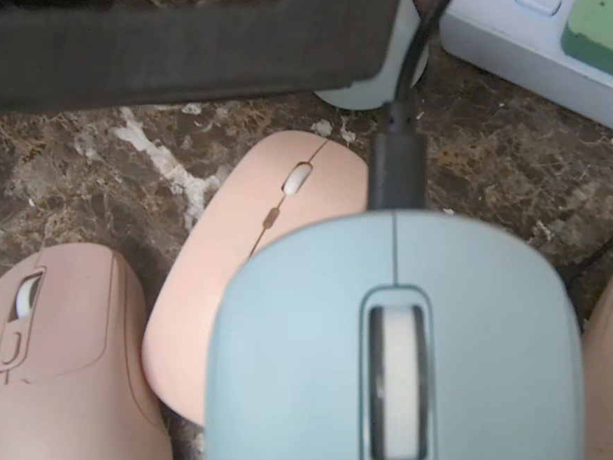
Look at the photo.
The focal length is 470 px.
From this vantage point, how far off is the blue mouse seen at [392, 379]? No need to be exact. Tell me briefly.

Around 61 millimeters.

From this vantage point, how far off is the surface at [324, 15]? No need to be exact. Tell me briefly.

Around 64 millimeters.

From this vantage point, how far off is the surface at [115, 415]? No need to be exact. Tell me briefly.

Around 171 millimeters.

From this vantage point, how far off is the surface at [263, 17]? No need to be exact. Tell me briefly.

Around 63 millimeters.

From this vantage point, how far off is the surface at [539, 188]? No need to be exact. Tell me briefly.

Around 183 millimeters.

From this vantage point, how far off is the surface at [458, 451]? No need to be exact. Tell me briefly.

Around 59 millimeters.

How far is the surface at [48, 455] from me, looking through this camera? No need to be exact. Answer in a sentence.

It's roughly 164 millimeters from the lens.

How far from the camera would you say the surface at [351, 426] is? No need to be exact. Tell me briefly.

Approximately 61 millimeters.

